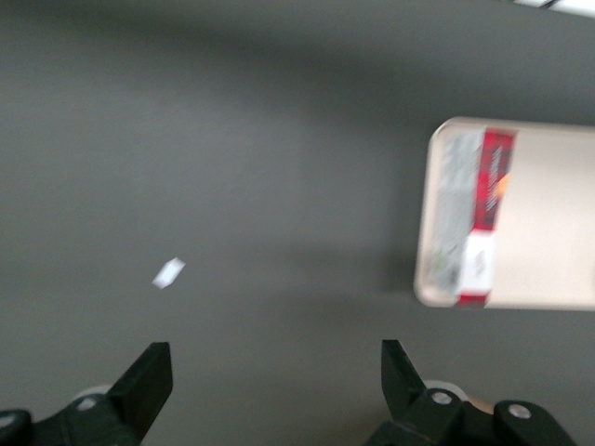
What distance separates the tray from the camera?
0.544 meters
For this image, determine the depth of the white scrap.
0.503 meters
